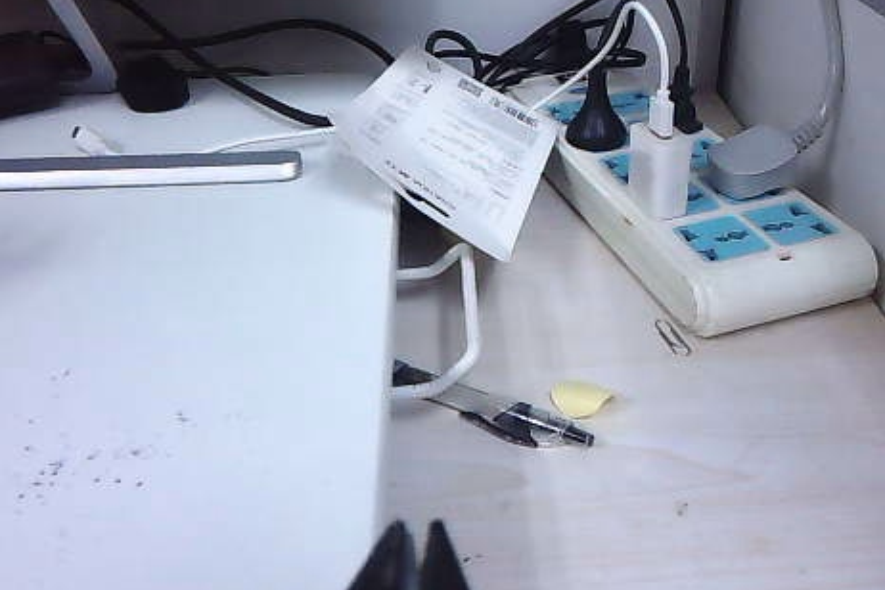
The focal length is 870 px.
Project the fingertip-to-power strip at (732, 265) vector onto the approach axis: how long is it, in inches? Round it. 10 inches
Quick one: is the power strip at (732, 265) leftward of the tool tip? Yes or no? no
